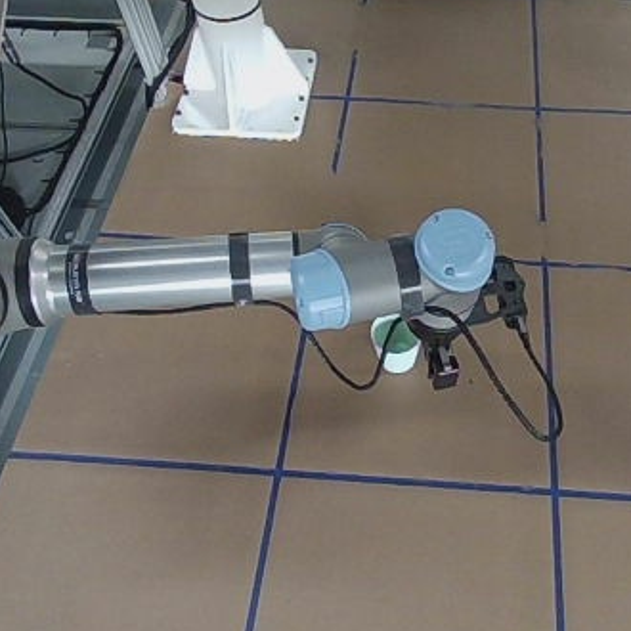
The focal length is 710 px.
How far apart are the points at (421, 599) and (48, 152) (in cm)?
210.9
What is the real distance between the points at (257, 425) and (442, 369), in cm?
37.5
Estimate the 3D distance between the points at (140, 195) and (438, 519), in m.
0.807
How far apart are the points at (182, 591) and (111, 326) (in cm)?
44.8
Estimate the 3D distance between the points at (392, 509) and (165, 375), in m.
0.420
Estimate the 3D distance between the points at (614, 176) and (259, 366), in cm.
75.3
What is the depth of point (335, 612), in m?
0.918
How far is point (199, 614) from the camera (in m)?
0.916
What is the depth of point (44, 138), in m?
2.438
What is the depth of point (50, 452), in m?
1.040
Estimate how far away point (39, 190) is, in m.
2.303
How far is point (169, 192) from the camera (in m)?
1.338
